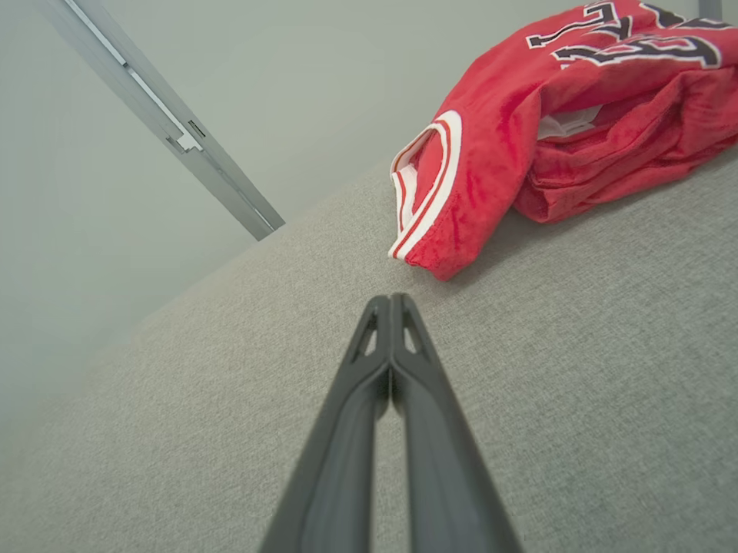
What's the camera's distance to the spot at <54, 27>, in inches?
22.4in
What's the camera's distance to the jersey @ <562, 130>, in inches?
8.2in
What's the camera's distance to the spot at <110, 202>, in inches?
28.8in
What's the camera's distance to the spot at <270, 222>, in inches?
31.9in
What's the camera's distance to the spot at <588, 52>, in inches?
8.6in
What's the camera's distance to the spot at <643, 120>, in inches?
7.5in
